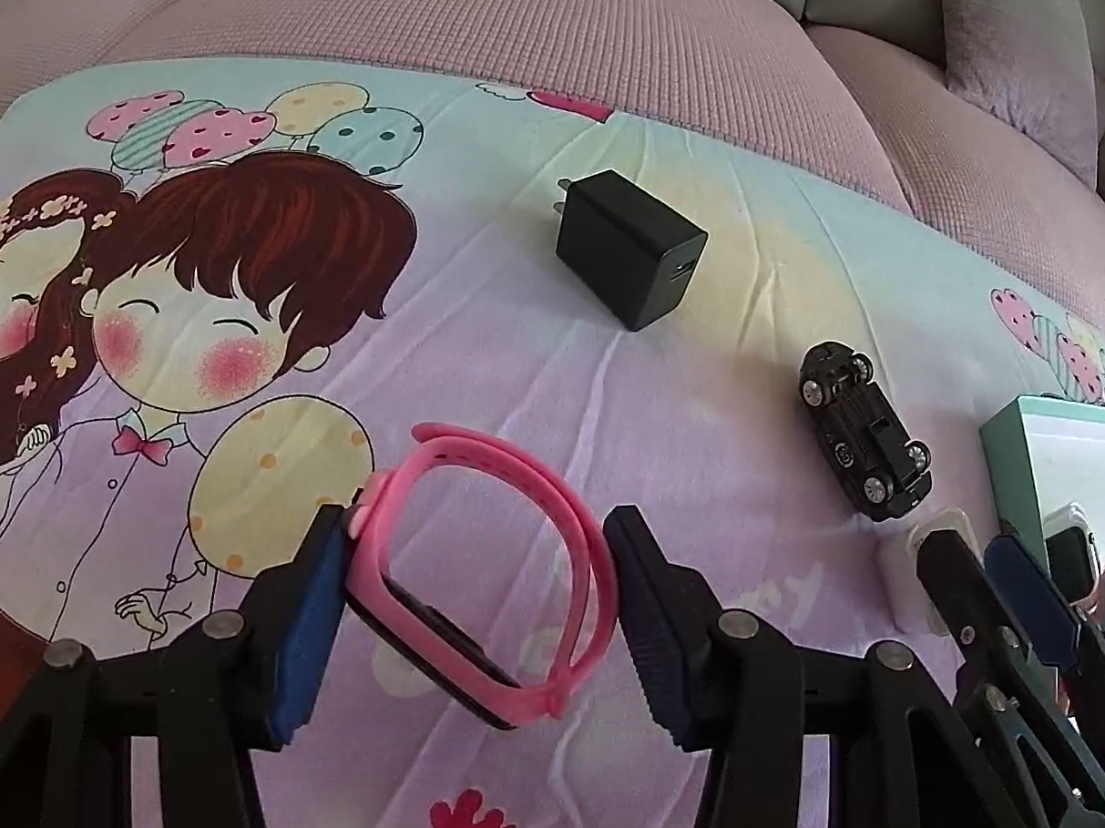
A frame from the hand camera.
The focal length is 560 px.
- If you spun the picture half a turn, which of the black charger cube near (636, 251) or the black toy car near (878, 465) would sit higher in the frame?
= the black toy car
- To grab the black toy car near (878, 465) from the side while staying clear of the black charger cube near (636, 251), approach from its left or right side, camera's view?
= right
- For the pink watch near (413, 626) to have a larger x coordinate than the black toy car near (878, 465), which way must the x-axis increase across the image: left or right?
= left
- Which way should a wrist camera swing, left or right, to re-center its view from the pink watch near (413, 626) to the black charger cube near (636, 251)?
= right
